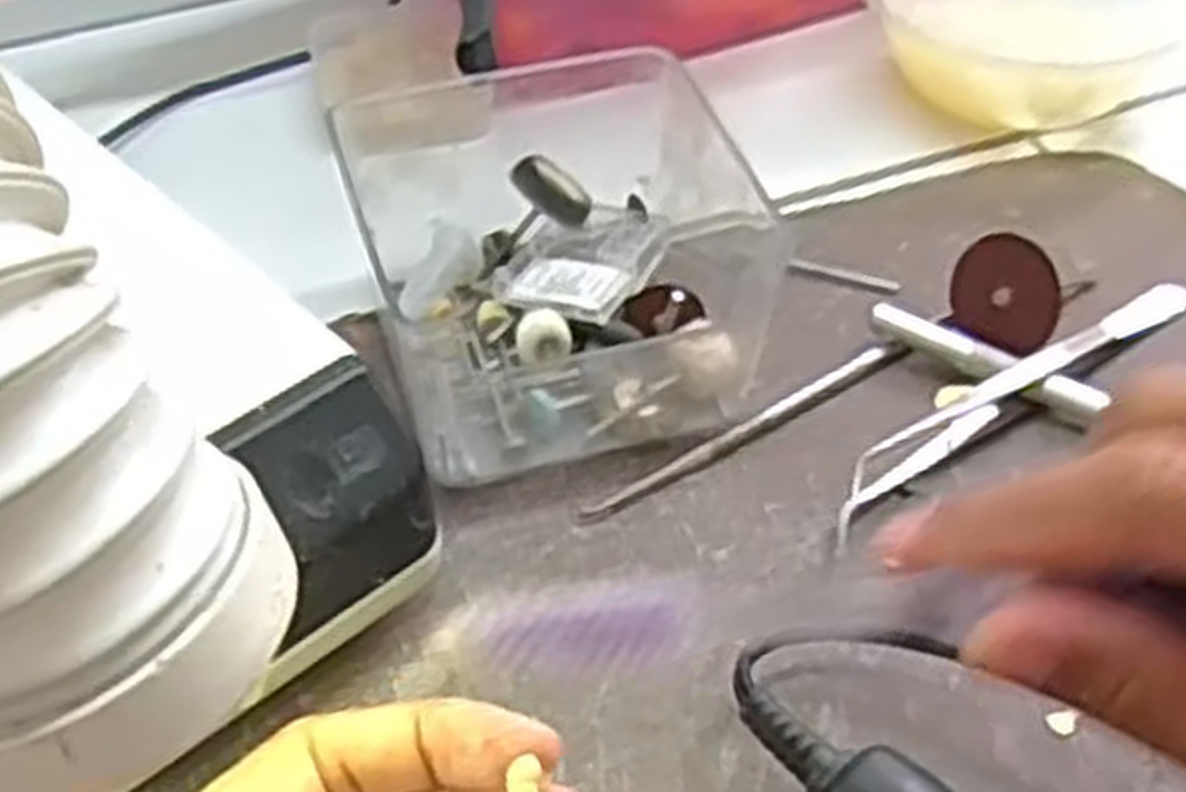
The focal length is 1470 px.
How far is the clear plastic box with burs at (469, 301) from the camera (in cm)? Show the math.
Endpoints: (379, 310), (781, 217)
Real span ≈ 11.1 cm
Apparent span = √((781 − 379)² + (310 − 217)²) = 413 px
Distance = focal length × real span ÷ apparent span = 1470 × 11.1 ÷ 413 = 39.5 cm
